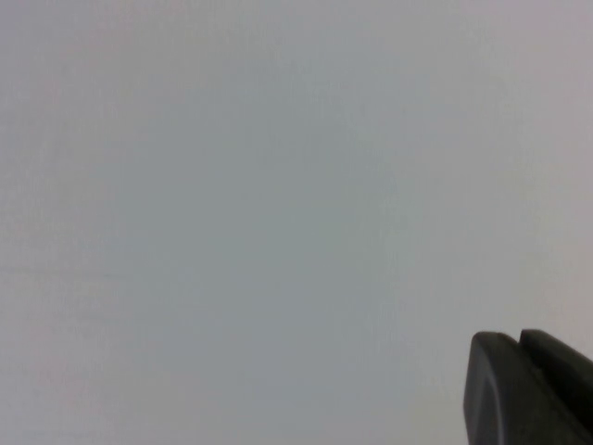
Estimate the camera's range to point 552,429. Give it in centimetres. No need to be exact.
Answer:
Approximately 8 cm.
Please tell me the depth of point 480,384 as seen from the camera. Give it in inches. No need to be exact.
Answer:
Approximately 4 in.
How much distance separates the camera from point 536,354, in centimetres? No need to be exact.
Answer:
Approximately 10 cm.
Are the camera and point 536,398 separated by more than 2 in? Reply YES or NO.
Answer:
YES.
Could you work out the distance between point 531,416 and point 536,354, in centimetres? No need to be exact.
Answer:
Approximately 2 cm.
